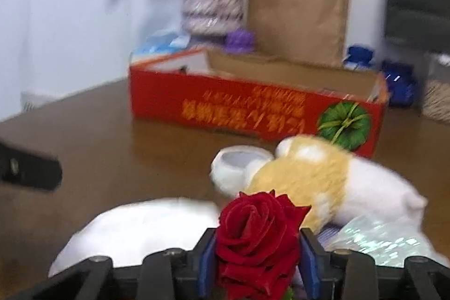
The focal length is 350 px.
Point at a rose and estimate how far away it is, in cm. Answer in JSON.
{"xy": [258, 250], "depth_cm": 12.1}
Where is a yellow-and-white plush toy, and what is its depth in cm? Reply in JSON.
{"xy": [341, 185], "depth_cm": 23.0}
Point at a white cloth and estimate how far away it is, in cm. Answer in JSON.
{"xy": [137, 231], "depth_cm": 19.0}
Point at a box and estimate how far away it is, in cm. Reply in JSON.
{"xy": [256, 95], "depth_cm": 38.8}
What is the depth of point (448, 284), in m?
0.076
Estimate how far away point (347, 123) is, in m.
0.368
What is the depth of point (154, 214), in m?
0.206
